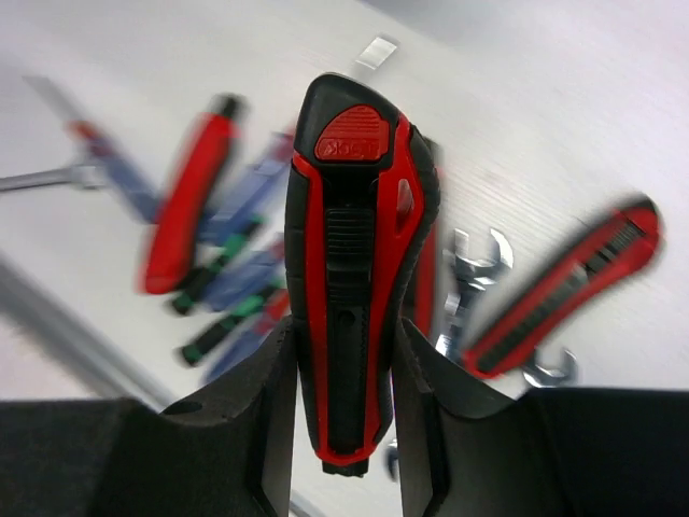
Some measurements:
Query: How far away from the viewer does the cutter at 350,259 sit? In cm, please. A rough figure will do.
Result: Maybe 11 centimetres.
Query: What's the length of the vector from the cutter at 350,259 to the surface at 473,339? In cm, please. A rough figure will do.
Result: They're about 19 centimetres apart.
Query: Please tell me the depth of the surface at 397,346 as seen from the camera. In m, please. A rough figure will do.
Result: I'd say 0.11 metres.
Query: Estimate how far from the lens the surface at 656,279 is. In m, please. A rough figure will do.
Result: The camera is 0.25 metres from the surface at 656,279.
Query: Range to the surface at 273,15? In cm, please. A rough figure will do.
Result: Roughly 30 centimetres.
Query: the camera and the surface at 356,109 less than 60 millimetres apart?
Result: No
